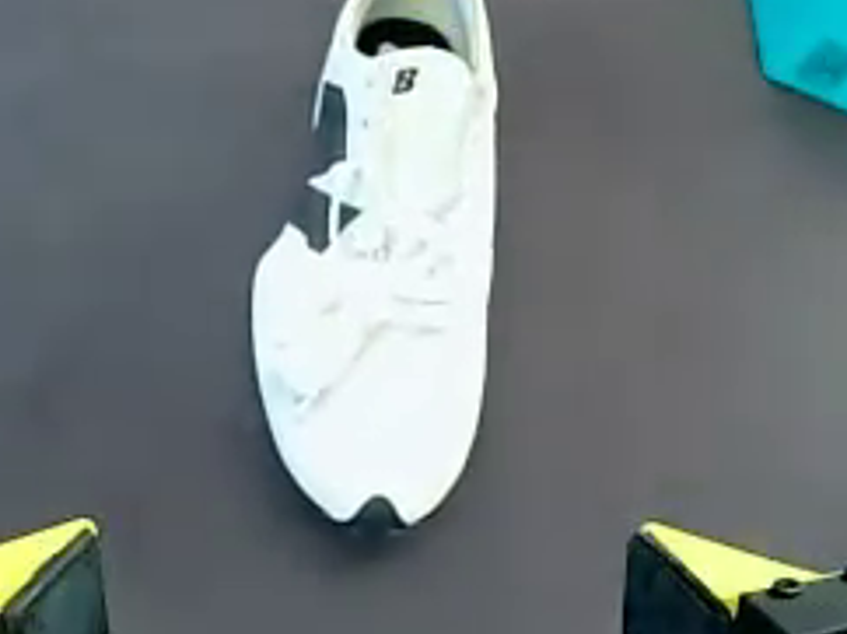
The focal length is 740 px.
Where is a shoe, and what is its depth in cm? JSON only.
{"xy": [390, 232], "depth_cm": 30.4}
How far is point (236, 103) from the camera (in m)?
0.418
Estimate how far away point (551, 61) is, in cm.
45.8
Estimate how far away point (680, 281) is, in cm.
40.1
